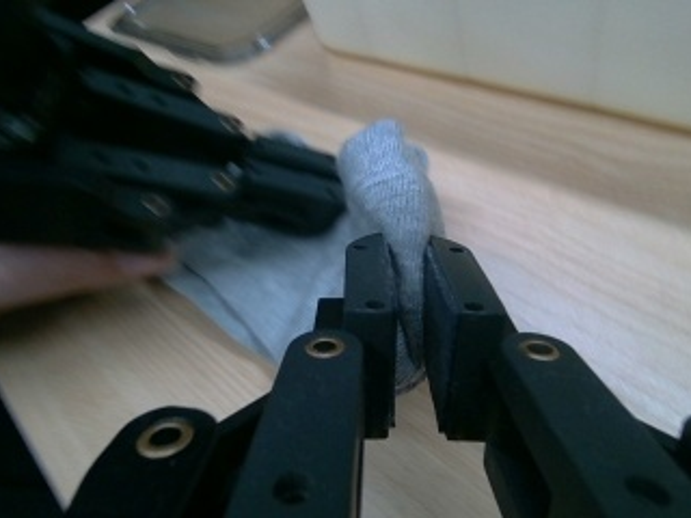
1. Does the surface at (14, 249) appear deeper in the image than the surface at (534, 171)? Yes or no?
No
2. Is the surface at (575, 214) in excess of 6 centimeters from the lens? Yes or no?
Yes
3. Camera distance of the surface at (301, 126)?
23.4 centimeters
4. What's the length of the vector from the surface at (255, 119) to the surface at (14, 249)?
14.0 centimeters
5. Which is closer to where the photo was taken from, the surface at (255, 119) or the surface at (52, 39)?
The surface at (52, 39)
